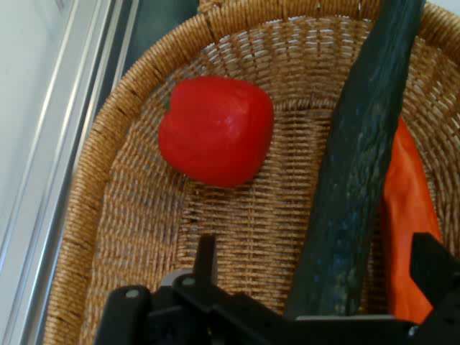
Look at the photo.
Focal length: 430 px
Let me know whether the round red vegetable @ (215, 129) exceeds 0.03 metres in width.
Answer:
yes
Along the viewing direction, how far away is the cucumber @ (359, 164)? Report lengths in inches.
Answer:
roughly 8.8 inches
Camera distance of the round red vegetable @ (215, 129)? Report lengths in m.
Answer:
roughly 0.257 metres
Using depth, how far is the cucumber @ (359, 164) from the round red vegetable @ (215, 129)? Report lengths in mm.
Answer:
roughly 85 millimetres
